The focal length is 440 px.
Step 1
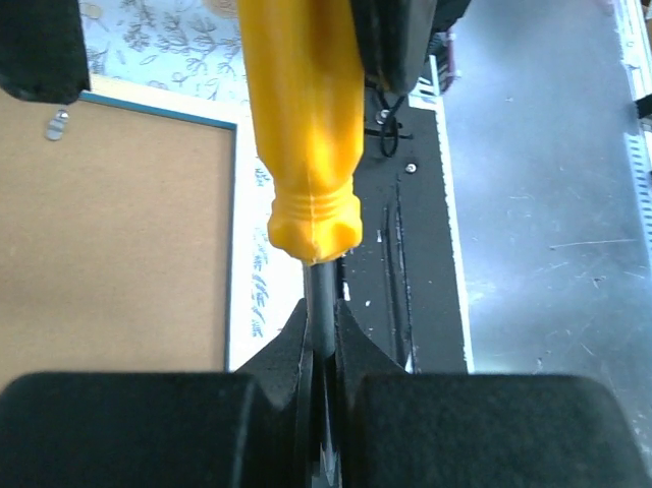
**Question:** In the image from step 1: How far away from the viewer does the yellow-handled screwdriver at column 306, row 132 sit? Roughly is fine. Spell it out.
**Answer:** seven centimetres

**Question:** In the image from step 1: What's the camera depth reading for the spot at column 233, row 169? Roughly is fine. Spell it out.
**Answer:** thirty-three centimetres

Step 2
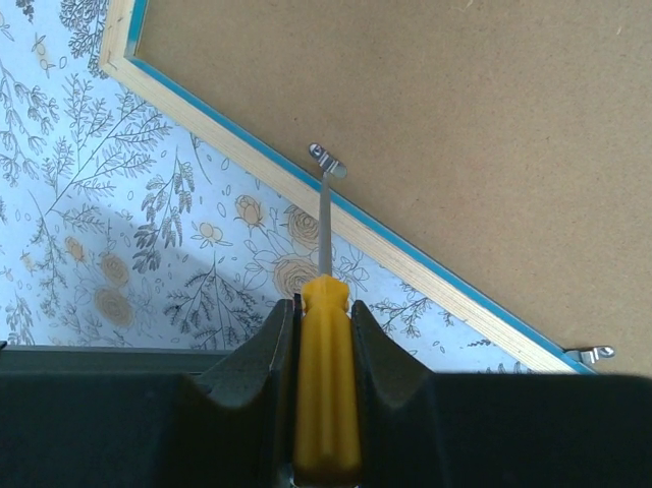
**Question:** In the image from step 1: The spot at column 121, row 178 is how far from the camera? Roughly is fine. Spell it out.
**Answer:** twenty-nine centimetres

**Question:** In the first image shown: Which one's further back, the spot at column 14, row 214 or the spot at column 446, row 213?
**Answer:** the spot at column 446, row 213

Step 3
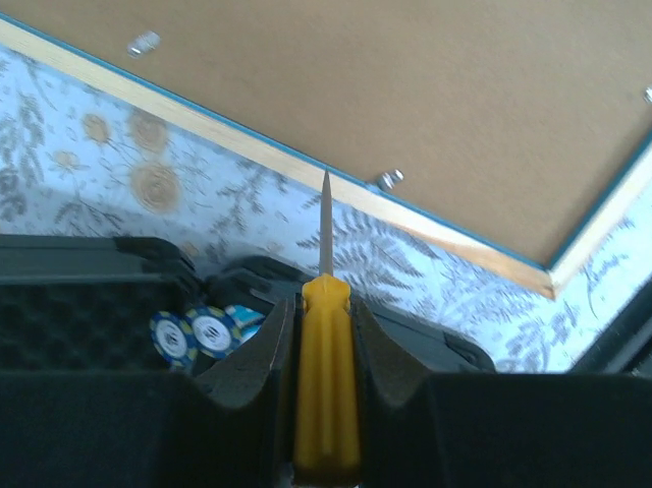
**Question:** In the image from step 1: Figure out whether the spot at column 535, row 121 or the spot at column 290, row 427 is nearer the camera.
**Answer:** the spot at column 290, row 427

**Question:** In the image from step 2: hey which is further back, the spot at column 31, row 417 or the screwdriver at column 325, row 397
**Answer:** the screwdriver at column 325, row 397

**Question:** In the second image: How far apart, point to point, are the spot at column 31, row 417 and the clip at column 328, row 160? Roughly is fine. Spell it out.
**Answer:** twenty centimetres

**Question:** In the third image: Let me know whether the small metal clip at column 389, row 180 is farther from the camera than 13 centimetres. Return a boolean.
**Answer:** true

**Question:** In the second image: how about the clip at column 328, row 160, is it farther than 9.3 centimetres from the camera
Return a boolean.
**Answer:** true

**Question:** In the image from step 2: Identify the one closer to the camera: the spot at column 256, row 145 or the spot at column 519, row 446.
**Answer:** the spot at column 519, row 446

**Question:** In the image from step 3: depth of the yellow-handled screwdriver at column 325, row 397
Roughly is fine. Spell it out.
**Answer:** nine centimetres

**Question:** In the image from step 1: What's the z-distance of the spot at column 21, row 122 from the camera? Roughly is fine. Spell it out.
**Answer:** twenty-seven centimetres

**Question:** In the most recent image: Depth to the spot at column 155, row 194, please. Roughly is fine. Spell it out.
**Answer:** thirty-two centimetres

